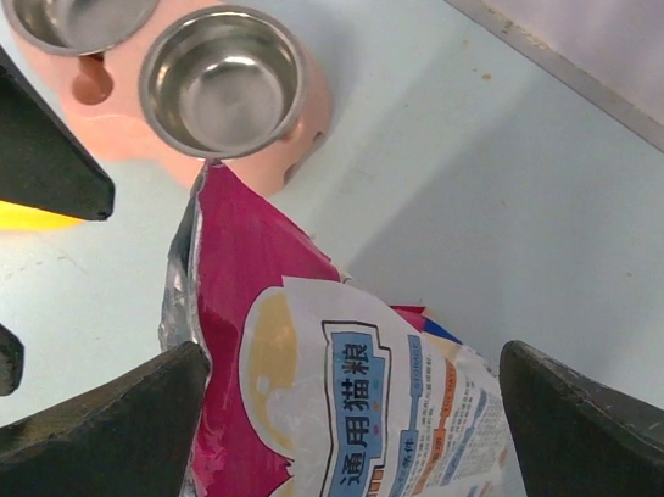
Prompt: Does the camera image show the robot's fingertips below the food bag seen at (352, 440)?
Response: No.

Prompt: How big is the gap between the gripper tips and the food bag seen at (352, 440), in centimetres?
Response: 4.6cm.

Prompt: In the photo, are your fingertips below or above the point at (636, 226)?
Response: Below.

